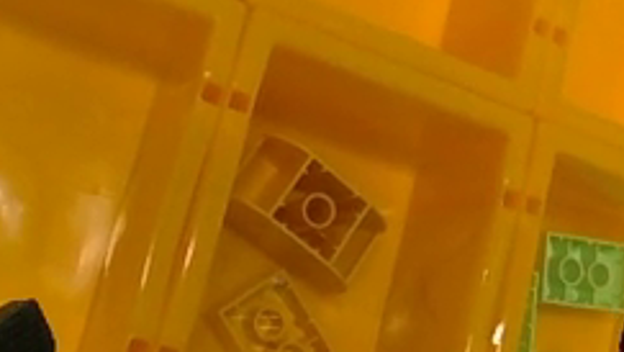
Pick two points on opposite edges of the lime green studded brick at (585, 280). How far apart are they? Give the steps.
Actual size ≈ 3.2 cm
Edge pixels: (583, 307), (590, 238)
Size in the image = √((590 - 583)² + (307 - 238)²) = 69 px
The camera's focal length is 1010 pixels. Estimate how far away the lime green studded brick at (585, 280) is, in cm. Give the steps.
Distance = focal length × actual size / size in the image = 1010 × 3.2 / 69 = 46.8 cm
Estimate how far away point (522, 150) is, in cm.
38.6
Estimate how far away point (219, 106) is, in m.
0.338
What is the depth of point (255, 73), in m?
0.345
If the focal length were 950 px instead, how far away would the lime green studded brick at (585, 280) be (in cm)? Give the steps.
Distance = focal length × actual size / size in the image = 950 × 3.2 / 69 = 44.1 cm
